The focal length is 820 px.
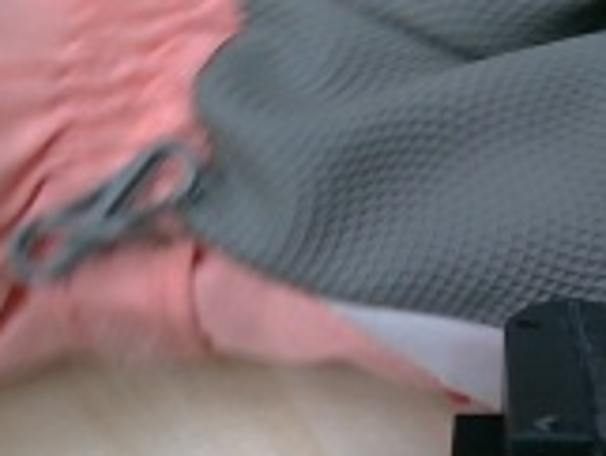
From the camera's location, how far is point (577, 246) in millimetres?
88

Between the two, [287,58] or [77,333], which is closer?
[287,58]

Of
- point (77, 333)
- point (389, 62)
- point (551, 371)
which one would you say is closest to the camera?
point (551, 371)

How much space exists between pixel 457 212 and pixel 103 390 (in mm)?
75

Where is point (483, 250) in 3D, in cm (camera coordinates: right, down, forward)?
(2.0, 0.2, 9.0)

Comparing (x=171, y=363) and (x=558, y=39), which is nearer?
(x=558, y=39)

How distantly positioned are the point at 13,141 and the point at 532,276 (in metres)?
0.064

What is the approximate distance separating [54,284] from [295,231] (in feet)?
0.104

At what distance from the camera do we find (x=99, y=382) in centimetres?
14.1

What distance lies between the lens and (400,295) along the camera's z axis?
92 millimetres

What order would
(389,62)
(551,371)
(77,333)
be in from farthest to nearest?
1. (77,333)
2. (389,62)
3. (551,371)

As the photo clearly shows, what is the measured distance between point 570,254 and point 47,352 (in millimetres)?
85

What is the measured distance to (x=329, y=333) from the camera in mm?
98

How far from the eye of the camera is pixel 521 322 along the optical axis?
8.8 cm

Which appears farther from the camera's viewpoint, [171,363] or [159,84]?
[171,363]

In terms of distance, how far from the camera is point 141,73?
10.5 centimetres

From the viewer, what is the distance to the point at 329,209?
0.304 ft

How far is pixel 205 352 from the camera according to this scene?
13.2 cm

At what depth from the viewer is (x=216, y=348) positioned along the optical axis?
0.410 ft

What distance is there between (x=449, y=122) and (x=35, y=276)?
0.165ft

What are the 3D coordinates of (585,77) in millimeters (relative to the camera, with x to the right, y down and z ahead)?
(33, -18, 94)

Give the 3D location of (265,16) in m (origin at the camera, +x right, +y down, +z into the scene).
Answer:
(-0.004, -0.024, 0.101)
